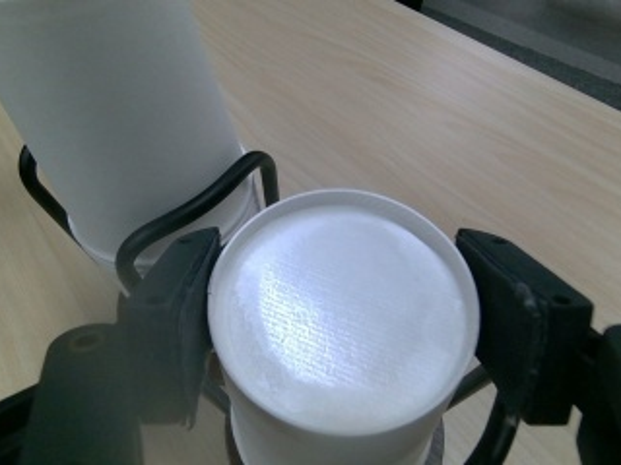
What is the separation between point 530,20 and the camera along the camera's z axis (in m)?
1.518

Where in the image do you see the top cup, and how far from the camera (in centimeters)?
(342, 310), 7.9 centimeters

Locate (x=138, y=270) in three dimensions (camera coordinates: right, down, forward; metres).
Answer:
(-0.058, 0.013, 0.141)

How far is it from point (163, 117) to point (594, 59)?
170.2 centimetres

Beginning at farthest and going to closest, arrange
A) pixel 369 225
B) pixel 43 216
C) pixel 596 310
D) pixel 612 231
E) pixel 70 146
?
pixel 43 216, pixel 612 231, pixel 596 310, pixel 70 146, pixel 369 225

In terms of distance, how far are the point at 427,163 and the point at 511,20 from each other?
154.7 cm

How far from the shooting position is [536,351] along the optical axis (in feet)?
0.235

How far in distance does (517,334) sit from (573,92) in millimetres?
366

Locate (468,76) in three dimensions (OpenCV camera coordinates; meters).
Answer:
(0.140, -0.139, 0.376)

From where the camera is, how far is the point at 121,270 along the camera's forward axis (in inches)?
5.36

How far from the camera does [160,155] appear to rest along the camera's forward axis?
122mm

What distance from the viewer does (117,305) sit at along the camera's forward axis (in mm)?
261

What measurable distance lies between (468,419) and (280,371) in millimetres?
182

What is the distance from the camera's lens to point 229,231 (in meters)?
0.157

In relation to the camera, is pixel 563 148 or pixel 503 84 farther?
pixel 503 84

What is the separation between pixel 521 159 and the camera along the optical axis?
1.044 ft

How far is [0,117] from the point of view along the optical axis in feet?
1.220

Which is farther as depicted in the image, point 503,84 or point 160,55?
point 503,84
